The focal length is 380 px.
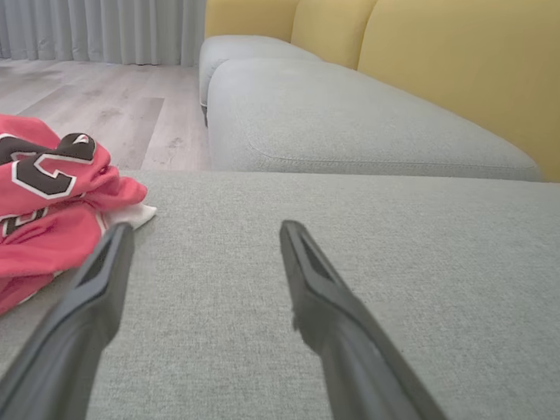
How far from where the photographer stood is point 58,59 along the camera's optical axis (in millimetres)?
3157

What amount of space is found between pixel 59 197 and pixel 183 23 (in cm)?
358.0

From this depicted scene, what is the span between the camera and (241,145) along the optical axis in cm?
69.7

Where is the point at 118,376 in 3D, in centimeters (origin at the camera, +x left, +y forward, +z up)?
(8.3, 18.4, -8.7)

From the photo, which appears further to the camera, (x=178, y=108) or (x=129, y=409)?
(x=178, y=108)

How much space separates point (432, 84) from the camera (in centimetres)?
116.0

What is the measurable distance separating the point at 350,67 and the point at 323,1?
61.0 centimetres

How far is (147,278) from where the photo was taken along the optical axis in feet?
0.81

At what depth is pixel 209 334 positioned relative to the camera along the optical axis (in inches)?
8.54

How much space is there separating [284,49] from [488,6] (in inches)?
43.89

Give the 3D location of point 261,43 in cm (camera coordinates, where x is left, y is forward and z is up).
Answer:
(10.0, 206.1, 91.4)

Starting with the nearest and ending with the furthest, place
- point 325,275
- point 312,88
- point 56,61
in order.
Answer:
point 325,275
point 312,88
point 56,61

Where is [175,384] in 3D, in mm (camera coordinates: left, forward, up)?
(53, 188, -90)

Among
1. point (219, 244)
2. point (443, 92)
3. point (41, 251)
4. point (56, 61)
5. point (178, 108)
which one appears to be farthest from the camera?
point (56, 61)

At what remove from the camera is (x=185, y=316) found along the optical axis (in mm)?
225

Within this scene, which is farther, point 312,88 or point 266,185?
point 312,88

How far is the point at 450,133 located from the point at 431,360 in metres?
0.62

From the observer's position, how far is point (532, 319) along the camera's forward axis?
27.1 centimetres

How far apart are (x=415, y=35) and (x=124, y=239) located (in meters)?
1.37

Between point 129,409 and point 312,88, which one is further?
point 312,88

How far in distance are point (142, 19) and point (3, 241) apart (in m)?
3.58

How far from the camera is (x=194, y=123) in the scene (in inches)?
72.85

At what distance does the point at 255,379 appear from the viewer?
0.650 feet
